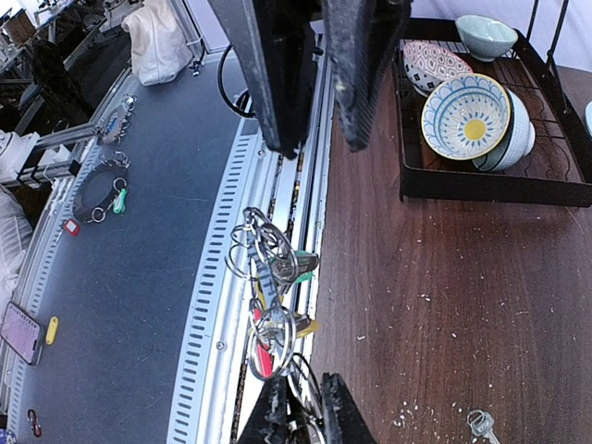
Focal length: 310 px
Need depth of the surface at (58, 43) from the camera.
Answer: approximately 238.8 centimeters
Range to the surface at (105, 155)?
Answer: approximately 54.8 centimeters
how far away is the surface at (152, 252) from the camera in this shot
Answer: approximately 41.4 centimeters
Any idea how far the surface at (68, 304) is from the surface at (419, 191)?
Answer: approximately 54.4 centimeters
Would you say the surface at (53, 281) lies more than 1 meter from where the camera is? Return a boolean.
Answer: false
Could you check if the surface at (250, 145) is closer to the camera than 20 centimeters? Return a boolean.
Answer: false
